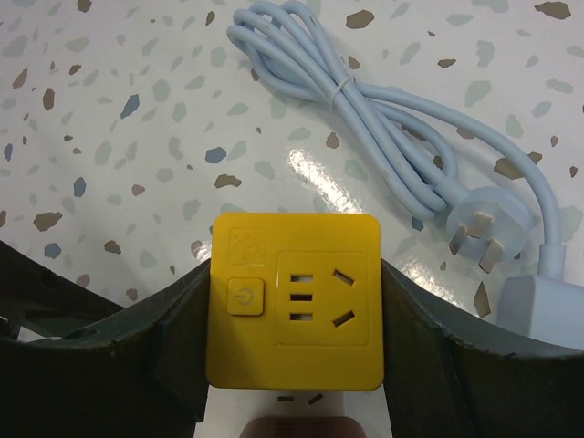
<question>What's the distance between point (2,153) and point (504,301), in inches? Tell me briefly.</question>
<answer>Point (2,153) and point (504,301) sit about 14 inches from each other.</answer>
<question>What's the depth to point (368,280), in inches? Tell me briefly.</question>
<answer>The distance between the lens and point (368,280) is 5 inches.</answer>
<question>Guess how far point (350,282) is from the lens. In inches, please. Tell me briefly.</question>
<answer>From where the picture was taken, point (350,282) is about 5 inches away.</answer>
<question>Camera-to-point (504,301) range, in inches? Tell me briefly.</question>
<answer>The depth of point (504,301) is 7 inches.</answer>
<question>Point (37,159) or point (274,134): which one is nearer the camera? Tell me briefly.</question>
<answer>From the camera's viewpoint, the closer of point (37,159) and point (274,134) is point (274,134).</answer>
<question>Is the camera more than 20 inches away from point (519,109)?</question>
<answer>no</answer>
